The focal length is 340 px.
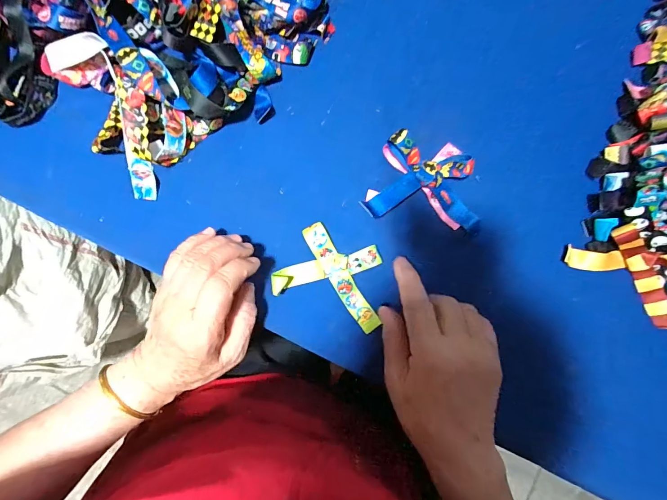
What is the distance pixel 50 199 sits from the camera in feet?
1.088

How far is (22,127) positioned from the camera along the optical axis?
336mm

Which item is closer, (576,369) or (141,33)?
(141,33)

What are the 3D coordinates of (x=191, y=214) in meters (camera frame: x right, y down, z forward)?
(-0.143, -0.035, 0.344)

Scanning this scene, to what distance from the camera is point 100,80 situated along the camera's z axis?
345mm

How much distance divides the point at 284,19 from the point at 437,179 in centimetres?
22.7

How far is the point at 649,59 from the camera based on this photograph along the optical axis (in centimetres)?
39.0

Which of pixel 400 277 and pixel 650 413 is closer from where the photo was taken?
pixel 400 277

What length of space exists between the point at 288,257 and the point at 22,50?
0.322m

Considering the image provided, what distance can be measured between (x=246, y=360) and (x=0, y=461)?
0.756 ft

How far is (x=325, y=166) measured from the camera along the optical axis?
36.0 centimetres

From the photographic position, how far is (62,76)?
0.334 metres

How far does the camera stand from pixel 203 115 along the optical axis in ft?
1.079

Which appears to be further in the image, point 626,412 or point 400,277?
point 626,412

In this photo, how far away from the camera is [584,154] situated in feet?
1.260

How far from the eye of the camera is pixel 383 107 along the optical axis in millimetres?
377

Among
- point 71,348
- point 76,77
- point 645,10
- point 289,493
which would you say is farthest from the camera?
point 71,348

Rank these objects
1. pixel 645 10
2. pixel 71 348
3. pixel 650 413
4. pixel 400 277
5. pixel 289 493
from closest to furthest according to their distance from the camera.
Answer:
pixel 289 493 < pixel 400 277 < pixel 645 10 < pixel 650 413 < pixel 71 348

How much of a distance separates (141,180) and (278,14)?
21.7 centimetres

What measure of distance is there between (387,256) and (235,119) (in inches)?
8.31

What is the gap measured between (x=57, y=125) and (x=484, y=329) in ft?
1.490

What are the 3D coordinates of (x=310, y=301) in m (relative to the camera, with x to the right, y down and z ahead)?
(-0.024, 0.051, 0.345)

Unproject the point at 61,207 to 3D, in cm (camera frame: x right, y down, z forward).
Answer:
(-26.4, -4.1, 33.2)
